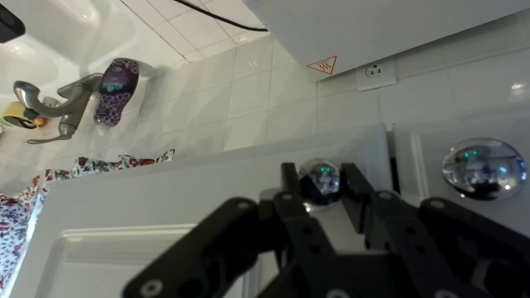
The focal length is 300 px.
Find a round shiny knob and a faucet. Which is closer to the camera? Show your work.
Round shiny knob: pixel (483, 166), depth ≈ 14.4 cm
Faucet: pixel (78, 91), depth ≈ 102.5 cm
Depths: 14.4 < 102.5
Answer: round shiny knob
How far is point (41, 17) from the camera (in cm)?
93.3
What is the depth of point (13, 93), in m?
1.15
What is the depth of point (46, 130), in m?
1.22
